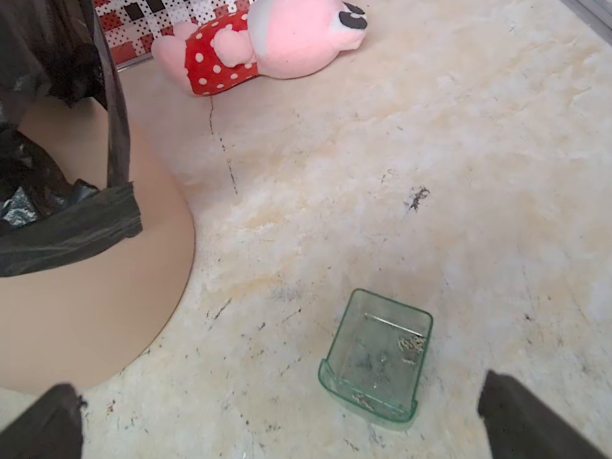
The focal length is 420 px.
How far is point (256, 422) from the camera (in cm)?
27.4
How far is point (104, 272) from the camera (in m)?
0.265
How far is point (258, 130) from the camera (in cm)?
42.6
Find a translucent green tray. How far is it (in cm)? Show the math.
Pixel: (372, 365)
Endpoints: (333, 340), (420, 371)
Size in the image = √((420 - 333)² + (371 - 340)²) = 92 px
True size ≈ 5.7 cm
Distance from the camera = focal length · true size / size in the image = 420 · 5.7 / 92 = 26.0 cm
